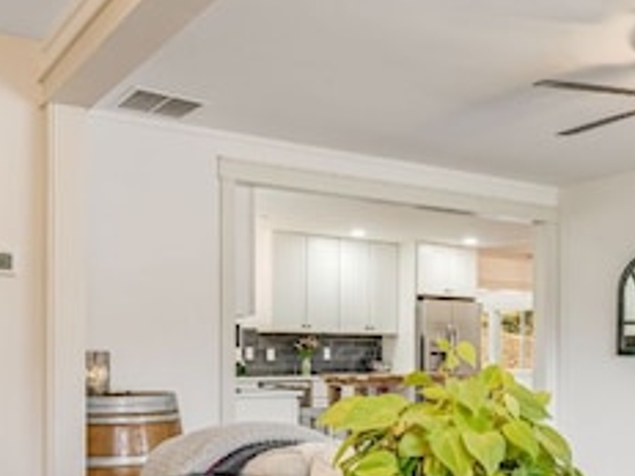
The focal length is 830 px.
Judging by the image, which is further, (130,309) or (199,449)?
(130,309)

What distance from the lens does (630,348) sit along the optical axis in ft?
17.5

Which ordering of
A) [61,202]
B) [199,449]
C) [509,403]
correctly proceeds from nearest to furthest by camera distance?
[509,403] < [199,449] < [61,202]

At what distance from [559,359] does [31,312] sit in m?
3.79

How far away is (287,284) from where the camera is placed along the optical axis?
7.78 metres

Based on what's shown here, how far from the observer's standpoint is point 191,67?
369 centimetres

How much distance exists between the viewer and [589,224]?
5.72 m

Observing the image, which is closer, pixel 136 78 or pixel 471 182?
pixel 136 78

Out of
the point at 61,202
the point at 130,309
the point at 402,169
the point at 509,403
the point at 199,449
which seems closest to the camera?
the point at 509,403

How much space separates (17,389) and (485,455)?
278 cm

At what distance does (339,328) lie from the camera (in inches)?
318

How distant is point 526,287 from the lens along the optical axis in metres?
10.2

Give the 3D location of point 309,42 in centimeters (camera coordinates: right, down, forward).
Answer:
(-2, -73, 337)

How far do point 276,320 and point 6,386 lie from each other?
4.51m

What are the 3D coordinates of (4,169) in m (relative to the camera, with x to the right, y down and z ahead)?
(-1.22, -0.25, 3.45)

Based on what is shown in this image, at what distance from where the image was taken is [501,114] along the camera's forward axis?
420 cm

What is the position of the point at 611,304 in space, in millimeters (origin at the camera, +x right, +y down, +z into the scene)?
(2017, 457, 5540)

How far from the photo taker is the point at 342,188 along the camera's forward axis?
497 centimetres

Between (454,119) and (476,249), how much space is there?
16.0ft

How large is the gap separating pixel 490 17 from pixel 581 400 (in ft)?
11.3

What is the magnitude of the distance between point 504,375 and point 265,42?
8.21ft

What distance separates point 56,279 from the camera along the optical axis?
3.37 m

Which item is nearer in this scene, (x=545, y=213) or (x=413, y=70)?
(x=413, y=70)
